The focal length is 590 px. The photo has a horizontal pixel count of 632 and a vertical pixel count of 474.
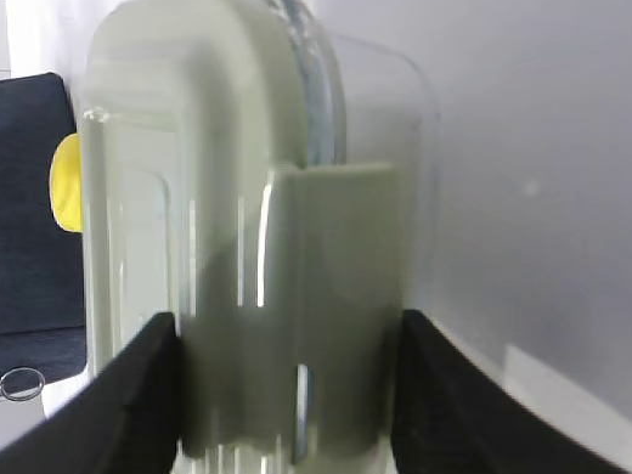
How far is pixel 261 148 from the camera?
0.080 metres

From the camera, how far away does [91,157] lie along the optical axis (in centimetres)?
13.6

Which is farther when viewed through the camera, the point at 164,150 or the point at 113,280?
the point at 113,280

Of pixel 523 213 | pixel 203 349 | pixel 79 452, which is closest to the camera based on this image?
pixel 79 452

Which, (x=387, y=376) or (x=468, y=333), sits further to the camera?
(x=468, y=333)

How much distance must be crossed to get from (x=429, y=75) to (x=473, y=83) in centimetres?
1.3

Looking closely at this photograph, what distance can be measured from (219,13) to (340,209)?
0.033 m

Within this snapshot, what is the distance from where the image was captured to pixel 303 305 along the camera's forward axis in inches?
3.34

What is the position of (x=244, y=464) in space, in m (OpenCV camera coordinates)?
(-0.011, 0.036, 0.095)

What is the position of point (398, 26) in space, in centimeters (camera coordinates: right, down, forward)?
(1.9, -5.0, 14.2)

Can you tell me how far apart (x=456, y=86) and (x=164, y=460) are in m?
0.093

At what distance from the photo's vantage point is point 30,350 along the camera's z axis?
40.0 cm

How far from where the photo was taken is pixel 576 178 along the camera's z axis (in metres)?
0.108

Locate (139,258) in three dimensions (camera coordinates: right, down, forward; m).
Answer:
(-0.037, 0.004, 0.124)

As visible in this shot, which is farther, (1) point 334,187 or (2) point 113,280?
(2) point 113,280

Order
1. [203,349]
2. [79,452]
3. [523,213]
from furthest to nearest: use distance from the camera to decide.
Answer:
[523,213] → [203,349] → [79,452]

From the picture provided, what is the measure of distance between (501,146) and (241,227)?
2.44 inches

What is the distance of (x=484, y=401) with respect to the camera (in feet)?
0.281

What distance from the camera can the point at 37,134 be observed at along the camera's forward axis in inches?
17.03

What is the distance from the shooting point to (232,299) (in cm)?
8.9

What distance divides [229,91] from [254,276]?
2.6 centimetres

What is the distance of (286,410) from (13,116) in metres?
0.423

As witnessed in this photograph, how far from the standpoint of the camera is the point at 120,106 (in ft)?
0.384
